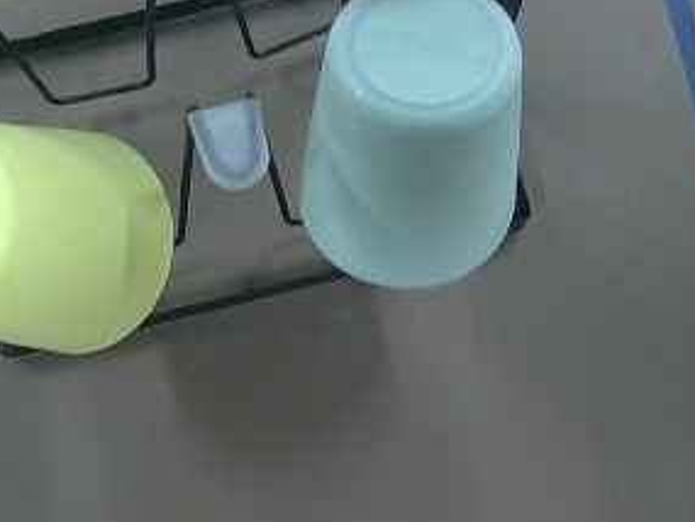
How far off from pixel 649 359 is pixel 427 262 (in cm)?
14.3

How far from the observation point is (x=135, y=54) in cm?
49.5

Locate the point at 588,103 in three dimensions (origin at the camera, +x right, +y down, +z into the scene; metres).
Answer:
(0.104, -0.068, 0.496)

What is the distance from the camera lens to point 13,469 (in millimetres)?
454

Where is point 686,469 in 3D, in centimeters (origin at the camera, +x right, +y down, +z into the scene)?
(13.6, 8.4, 46.1)

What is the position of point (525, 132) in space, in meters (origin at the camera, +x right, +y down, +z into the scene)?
(0.076, -0.055, 0.492)

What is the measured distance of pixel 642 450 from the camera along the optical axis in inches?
18.20

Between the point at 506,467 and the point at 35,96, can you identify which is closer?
the point at 506,467

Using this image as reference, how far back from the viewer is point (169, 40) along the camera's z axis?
49.7cm

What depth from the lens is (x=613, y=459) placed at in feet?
1.51

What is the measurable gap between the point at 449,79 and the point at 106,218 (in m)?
0.11

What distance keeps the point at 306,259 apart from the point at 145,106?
0.321ft

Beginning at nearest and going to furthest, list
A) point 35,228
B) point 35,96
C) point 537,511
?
point 35,228 < point 537,511 < point 35,96

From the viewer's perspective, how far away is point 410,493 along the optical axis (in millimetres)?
456

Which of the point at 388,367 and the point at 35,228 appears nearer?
the point at 35,228

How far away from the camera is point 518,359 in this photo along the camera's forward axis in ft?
1.54

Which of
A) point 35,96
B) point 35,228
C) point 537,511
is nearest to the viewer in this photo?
point 35,228

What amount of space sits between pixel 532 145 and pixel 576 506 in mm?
152

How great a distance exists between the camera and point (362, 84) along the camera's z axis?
32.8cm

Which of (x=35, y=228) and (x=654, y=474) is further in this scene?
(x=654, y=474)

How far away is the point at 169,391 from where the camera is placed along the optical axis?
1.518 ft

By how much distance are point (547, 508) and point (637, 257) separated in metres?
0.11

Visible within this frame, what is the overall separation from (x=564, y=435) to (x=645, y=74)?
0.16m
